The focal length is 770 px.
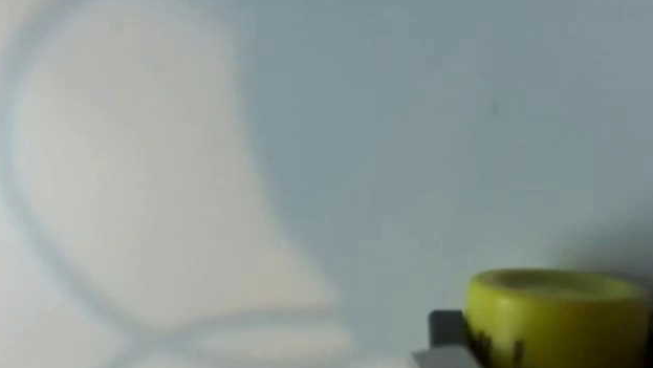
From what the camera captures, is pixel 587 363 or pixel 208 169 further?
pixel 208 169

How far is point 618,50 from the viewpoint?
0.546ft

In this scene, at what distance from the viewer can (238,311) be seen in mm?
212

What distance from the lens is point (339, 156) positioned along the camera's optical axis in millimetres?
193

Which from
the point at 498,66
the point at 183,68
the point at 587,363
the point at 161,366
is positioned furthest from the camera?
the point at 161,366

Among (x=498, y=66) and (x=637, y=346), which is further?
(x=498, y=66)

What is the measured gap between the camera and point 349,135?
19.1cm

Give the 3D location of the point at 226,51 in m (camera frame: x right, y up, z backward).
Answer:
(-0.024, 0.032, -0.197)

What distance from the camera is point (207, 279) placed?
0.699 ft

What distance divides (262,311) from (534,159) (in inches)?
3.30

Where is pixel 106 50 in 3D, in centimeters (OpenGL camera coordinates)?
(-5.5, 3.3, -20.8)

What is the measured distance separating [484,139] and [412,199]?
0.023 metres

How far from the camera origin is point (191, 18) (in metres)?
0.198

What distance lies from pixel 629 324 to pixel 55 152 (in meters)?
0.158

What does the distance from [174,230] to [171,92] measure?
3.7 cm

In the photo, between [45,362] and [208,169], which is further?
[45,362]

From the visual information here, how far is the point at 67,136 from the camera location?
0.217 m

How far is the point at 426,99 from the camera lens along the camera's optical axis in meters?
0.182

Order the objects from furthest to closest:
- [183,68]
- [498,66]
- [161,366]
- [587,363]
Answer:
[161,366], [183,68], [498,66], [587,363]

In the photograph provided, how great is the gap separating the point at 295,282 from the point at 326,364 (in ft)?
0.080

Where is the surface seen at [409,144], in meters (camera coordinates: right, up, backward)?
(0.020, 0.010, -0.186)

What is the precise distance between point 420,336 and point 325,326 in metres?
0.026

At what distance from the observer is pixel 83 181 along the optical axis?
0.719ft
